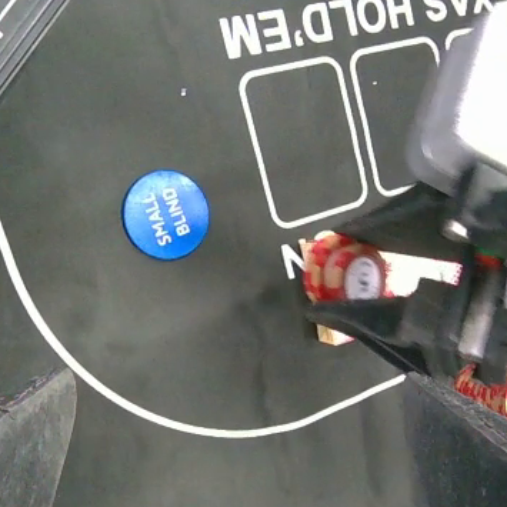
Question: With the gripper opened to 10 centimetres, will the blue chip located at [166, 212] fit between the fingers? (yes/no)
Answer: yes

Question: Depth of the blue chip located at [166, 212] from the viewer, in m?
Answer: Somewhere near 0.314 metres.

